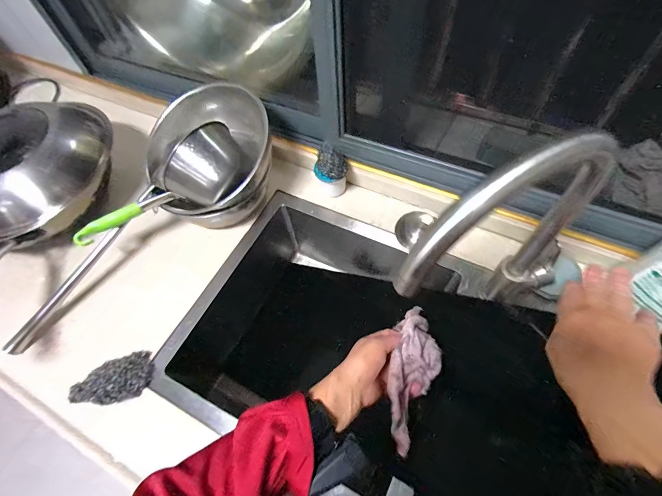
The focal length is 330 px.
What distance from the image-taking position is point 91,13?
29.05 inches

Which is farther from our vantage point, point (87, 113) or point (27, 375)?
point (87, 113)

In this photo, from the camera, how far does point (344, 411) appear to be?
1.229 ft

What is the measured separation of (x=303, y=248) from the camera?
83.4 cm

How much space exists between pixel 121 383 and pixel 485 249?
24.25 inches

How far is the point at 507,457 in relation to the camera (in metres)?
0.412

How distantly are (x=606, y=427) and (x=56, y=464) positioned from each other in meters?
1.797

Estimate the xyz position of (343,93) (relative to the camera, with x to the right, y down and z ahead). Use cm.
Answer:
(2.1, -25.4, 54.8)

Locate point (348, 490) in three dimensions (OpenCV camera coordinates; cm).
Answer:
(2.2, 31.0, 42.5)

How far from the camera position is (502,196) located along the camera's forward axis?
0.732ft

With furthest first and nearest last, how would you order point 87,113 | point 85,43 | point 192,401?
point 85,43, point 87,113, point 192,401

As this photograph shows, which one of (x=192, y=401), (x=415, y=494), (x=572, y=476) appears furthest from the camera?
(x=192, y=401)

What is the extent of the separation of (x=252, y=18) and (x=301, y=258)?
683 mm

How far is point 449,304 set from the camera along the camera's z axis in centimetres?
55.2

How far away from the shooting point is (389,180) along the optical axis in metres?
0.629

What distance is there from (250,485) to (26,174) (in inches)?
24.34

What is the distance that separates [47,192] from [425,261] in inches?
26.78

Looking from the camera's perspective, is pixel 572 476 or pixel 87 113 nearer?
pixel 572 476

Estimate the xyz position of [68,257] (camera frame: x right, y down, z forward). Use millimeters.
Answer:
(-514, 19, 651)

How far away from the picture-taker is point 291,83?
0.670 meters

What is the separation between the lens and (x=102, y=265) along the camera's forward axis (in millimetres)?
600

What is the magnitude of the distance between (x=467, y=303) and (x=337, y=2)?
473mm

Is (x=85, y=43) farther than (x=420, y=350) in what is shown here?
Yes
